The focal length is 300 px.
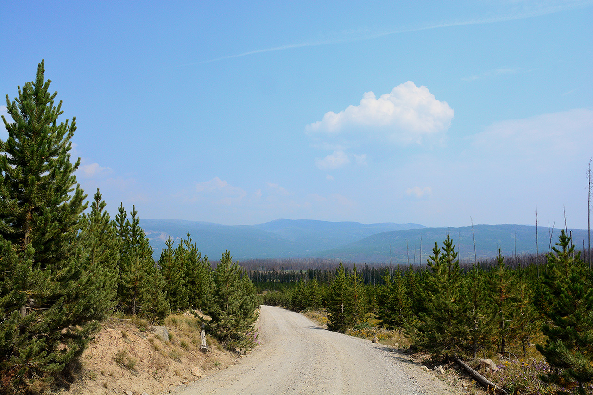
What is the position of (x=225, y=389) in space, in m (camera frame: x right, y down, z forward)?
(-2.68, 7.23, 11.44)

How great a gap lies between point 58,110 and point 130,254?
61.0 feet

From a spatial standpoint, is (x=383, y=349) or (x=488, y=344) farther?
(x=383, y=349)

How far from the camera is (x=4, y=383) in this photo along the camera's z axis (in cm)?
769

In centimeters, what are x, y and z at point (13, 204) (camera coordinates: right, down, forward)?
(-761, 20, 816)

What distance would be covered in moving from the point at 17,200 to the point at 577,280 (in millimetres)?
16772

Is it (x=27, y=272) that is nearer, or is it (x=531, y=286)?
(x=27, y=272)

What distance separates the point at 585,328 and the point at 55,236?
1564 centimetres

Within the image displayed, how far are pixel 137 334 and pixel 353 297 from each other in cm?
2620

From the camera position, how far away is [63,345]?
1070 centimetres

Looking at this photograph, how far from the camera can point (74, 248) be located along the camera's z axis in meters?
9.27

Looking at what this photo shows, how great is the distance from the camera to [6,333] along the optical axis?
729 cm

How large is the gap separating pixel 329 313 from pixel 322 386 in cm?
4096

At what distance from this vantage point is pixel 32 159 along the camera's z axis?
873cm

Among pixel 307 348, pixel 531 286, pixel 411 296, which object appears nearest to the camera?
pixel 307 348

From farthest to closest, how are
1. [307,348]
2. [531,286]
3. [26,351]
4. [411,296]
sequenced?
[411,296]
[531,286]
[307,348]
[26,351]

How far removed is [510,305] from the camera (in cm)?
1773

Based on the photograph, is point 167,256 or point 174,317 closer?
point 174,317

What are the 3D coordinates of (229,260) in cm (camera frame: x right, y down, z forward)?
(-451, 421, 2028)

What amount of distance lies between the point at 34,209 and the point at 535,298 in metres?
34.5

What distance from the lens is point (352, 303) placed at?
35844 mm

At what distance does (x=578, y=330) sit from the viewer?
9.03 metres

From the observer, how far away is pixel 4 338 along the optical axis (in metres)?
7.28
